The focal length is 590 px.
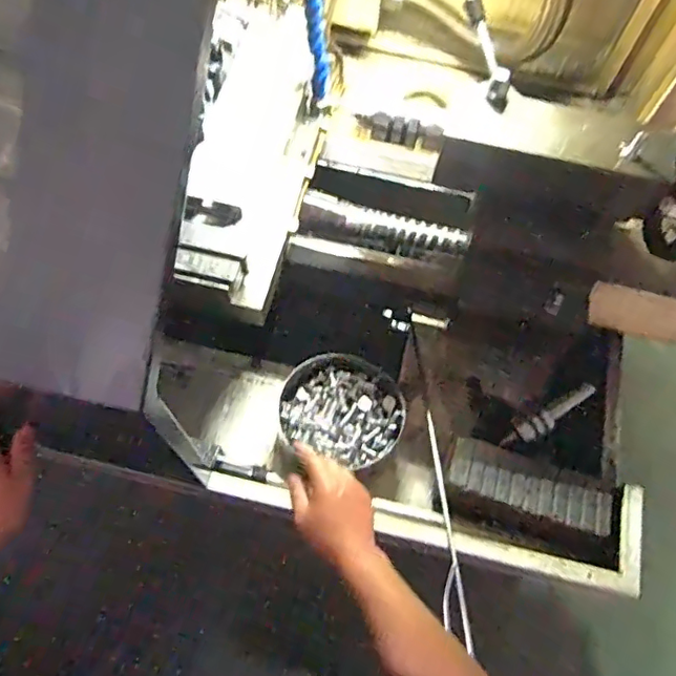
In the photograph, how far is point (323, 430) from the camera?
36.87 inches

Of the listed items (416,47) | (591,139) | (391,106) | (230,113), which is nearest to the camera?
(591,139)

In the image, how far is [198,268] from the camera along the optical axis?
0.798 metres

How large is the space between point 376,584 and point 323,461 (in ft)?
0.530

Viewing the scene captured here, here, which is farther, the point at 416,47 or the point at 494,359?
the point at 416,47

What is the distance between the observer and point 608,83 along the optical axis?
1.232 metres

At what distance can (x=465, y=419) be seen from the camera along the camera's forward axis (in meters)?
1.014

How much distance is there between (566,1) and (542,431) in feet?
2.400

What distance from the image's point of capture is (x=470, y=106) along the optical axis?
108.7 cm

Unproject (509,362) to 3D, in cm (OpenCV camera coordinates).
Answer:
(29.5, 4.2, 102.0)

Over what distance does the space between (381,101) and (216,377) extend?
594mm

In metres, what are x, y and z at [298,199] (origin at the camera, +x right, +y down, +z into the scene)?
(-0.061, -0.215, 0.924)

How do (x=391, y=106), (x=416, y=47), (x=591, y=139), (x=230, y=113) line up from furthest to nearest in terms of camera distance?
(x=416, y=47), (x=391, y=106), (x=230, y=113), (x=591, y=139)

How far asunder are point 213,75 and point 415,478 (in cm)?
68.7

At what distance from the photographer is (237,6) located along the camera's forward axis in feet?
3.089

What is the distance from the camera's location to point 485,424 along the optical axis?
99.9cm

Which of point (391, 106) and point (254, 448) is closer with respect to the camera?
point (254, 448)

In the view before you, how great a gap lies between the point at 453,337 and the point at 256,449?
1.306ft

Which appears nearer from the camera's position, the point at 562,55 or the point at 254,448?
the point at 254,448

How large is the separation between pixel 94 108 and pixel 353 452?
58.9 cm

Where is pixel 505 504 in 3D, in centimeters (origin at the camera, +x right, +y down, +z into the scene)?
(24.0, 23.8, 85.0)

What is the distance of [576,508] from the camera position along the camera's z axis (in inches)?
33.47

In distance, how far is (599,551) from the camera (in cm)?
82.4
